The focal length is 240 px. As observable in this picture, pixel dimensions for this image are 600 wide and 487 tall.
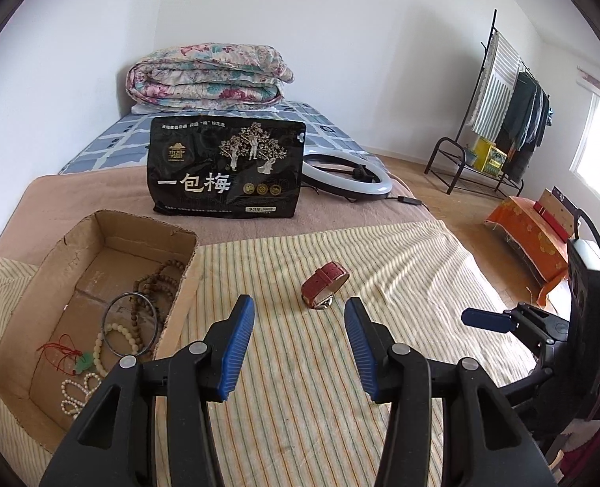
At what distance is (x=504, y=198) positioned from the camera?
2.137 meters

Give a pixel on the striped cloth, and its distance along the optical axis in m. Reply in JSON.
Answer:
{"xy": [395, 267], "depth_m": 0.348}

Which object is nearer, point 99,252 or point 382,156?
point 99,252

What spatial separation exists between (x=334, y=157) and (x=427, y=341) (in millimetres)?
523

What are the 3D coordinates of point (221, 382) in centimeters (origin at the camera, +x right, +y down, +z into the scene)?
(-2.5, 4.4, 6.5)

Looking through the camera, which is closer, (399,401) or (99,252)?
(399,401)

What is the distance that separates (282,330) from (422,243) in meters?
0.307

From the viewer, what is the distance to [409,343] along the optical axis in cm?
25.5

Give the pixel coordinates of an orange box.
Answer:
(533, 236)

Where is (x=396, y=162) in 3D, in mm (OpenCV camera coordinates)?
(801, -665, 1821)

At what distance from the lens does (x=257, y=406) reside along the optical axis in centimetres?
17.9

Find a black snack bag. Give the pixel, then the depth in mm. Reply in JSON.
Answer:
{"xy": [226, 169], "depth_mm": 335}

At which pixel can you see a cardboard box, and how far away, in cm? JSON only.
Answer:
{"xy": [147, 224], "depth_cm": 23.7}

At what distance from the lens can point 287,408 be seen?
0.182 metres

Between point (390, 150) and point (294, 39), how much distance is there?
1182 millimetres

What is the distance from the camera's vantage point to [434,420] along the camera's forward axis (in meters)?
0.183

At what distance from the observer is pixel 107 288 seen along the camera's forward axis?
0.213 metres

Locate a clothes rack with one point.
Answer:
(505,110)

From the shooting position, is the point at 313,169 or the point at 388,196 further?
the point at 388,196

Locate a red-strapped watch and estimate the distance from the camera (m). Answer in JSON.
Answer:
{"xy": [324, 283], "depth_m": 0.243}

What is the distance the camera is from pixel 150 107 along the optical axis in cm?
77.9

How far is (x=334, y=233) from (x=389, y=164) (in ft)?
5.308

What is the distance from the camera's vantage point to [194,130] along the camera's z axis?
0.976ft
